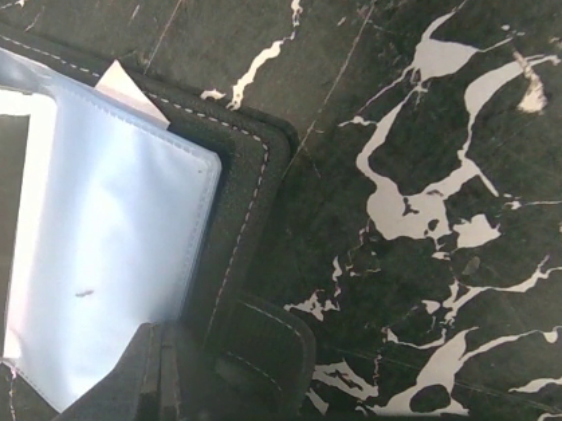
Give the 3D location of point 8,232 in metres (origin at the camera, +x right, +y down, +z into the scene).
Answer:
(-0.071, 0.005, 0.143)

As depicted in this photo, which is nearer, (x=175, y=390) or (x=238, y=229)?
(x=175, y=390)

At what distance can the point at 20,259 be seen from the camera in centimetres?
14.7

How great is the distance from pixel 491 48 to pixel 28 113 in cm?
9.7

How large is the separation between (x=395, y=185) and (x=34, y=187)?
0.280 ft

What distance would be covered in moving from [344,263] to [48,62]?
8.3 cm

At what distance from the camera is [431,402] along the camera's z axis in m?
0.137

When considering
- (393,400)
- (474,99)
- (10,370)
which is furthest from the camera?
(10,370)

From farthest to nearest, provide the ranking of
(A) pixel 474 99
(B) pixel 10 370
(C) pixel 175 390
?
(B) pixel 10 370
(A) pixel 474 99
(C) pixel 175 390

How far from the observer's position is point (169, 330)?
12.9cm

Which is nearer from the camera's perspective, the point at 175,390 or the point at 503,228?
the point at 175,390

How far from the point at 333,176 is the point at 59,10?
0.238 feet

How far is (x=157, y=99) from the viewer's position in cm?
12.8

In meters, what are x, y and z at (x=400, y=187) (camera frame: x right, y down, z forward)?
(0.023, -0.004, 0.123)

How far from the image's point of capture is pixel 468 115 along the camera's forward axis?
4.52 inches

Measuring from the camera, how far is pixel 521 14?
0.353ft

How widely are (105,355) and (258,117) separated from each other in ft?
0.250

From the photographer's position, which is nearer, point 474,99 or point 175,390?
point 175,390

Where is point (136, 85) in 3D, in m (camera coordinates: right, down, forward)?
(-0.032, -0.028, 0.128)

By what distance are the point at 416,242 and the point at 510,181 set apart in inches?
0.80

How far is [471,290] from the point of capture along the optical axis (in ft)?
0.412

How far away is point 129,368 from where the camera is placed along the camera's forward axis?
4.01 inches

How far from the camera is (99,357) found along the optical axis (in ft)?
0.494
